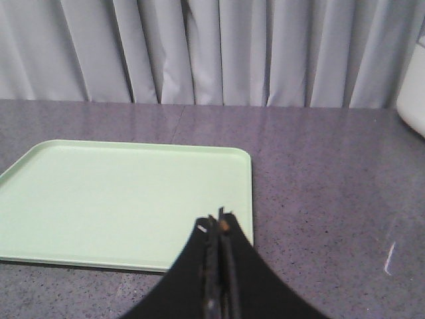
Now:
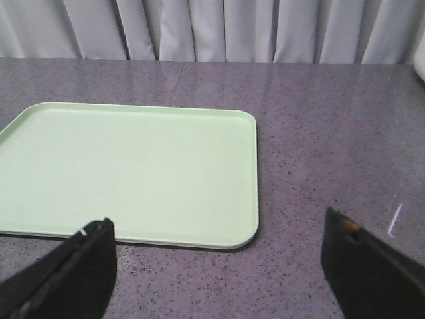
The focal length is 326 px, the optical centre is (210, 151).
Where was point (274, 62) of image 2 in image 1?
[268, 105]
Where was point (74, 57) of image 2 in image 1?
[82, 100]
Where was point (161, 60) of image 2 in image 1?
[162, 103]
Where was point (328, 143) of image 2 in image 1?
[319, 179]
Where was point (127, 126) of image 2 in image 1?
[130, 162]
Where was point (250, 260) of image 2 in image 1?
hidden
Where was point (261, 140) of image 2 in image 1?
[256, 175]
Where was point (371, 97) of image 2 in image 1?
[358, 137]
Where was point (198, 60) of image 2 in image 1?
[198, 103]
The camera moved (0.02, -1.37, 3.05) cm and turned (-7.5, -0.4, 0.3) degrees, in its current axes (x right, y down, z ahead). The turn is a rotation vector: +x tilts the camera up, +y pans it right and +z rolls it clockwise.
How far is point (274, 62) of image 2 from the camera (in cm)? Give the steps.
In image 1: (268, 105)
Lens distortion: small
Corrected for the turn = (268, 105) rotated by (7.5, 0.4, -0.3) degrees = (272, 60)
Shift in x = 272 - 274 = -2 px, too small to triangulate
Estimated depth ≈ 73.2 cm
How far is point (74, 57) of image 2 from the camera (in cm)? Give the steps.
In image 1: (82, 100)
Lens distortion: small
Corrected for the turn = (82, 100) rotated by (7.5, 0.4, -0.3) degrees = (80, 56)
Shift in x = 80 - 74 = 6 px, too small to triangulate
Estimated depth ≈ 76.0 cm
